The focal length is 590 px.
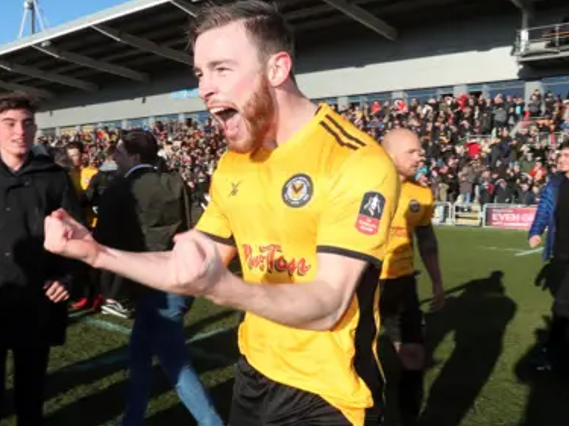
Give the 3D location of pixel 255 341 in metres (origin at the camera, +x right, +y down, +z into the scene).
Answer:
(-0.10, 0.44, 2.00)

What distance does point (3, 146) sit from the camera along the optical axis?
2982 millimetres

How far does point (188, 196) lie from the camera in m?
4.75

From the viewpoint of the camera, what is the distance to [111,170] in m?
7.69

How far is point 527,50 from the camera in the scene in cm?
2872

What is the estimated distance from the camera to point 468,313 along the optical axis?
8.15 m

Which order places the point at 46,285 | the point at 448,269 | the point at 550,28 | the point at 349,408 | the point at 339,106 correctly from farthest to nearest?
the point at 339,106 → the point at 550,28 → the point at 448,269 → the point at 46,285 → the point at 349,408

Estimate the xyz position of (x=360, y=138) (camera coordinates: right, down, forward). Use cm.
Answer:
(23, -22, 181)

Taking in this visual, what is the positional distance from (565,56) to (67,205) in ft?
93.6

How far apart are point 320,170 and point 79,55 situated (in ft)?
141

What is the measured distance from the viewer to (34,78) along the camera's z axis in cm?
4648

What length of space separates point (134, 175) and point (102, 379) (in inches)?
76.4

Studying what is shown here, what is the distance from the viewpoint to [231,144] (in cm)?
185

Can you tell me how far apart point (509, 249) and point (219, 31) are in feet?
49.1

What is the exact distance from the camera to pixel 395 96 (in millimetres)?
33644

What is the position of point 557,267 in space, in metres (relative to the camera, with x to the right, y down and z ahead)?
(2.78, 0.57, 6.17)

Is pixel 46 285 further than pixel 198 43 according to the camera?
Yes

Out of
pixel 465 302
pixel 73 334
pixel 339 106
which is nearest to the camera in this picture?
pixel 73 334

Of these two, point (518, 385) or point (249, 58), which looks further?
point (518, 385)

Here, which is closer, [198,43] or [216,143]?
[198,43]

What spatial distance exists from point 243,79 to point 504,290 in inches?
357

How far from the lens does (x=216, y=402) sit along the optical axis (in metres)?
4.76

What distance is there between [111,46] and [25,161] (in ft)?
130
